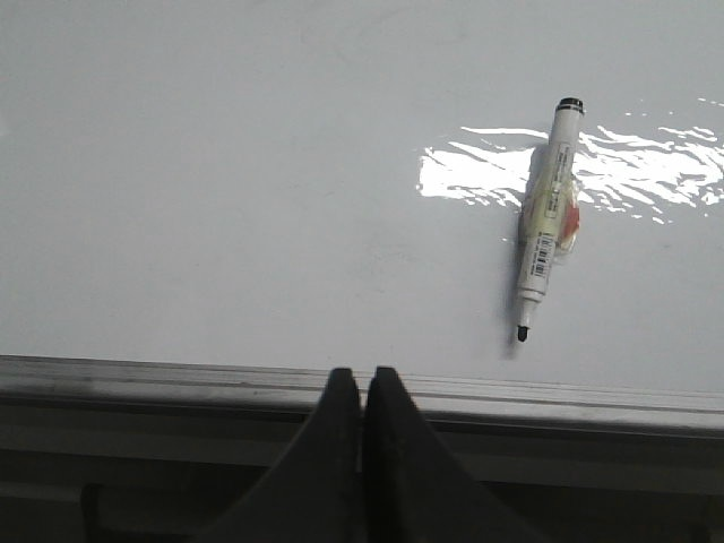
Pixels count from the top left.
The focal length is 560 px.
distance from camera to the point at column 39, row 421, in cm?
~27.9 centimetres

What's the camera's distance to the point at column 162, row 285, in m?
~0.309 metres

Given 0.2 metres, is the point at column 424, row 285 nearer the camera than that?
no

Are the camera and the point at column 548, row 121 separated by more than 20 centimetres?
yes

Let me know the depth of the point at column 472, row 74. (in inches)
~13.9 inches

